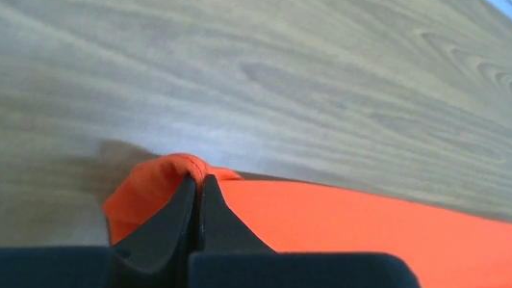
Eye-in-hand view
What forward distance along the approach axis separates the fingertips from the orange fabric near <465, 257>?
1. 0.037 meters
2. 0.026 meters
1
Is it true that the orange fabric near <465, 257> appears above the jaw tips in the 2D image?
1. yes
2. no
2
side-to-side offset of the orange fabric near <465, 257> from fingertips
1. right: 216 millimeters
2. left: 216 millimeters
1
